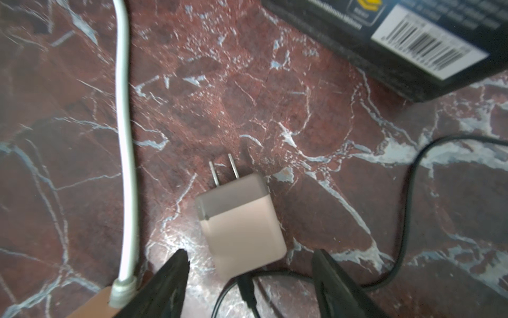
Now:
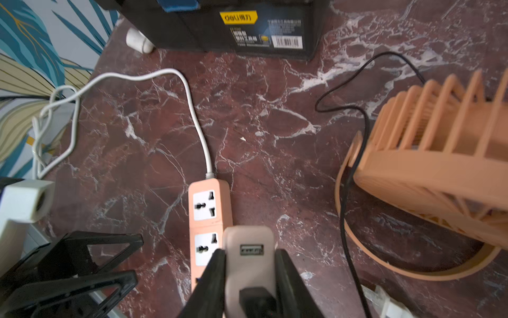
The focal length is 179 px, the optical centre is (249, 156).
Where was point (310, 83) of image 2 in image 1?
[400, 153]
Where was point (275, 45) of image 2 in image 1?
[379, 37]
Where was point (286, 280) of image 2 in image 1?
on the gripper
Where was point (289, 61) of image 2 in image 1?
[369, 80]
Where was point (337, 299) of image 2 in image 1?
out of view
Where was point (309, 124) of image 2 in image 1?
[374, 247]
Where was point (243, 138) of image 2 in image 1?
hidden
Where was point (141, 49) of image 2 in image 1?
out of view
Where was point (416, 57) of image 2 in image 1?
out of view
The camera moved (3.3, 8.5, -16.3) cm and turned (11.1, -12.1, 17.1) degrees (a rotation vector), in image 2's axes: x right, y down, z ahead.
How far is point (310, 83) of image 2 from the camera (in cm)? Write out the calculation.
Same point in image 1: (400, 153)
Lens distortion: small
With the camera's turn undone = (400, 153) rotated by (-11.1, 12.1, -17.1) degrees = (473, 130)
Shift in x = 473 − 310 = 163 px
Pixels from centre = 473 − 249 = 224 px
Depth = (focal length × move right − pixels from centre × move ahead) / shift = (179 × 3.3 − 224 × (-16.3)) / 163 = (590.7 − (-3651.2)) / 163 = 4241.9 / 163 = 26.0 cm
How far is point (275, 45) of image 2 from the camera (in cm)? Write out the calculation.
Same point in image 1: (379, 37)
Lens distortion: small, but non-square pixels can throw off triangulation
Depth by eye ≈ 25.5 cm
